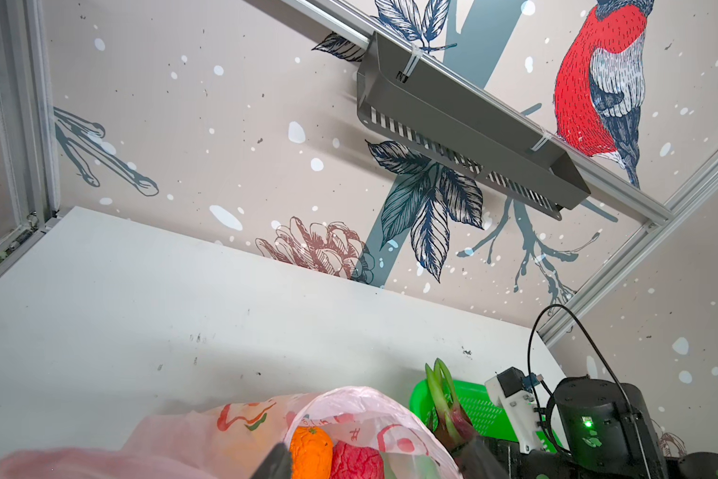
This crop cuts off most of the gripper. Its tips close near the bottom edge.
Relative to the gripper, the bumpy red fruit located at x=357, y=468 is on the left.
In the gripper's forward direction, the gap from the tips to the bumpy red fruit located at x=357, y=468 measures 17.0 centimetres.
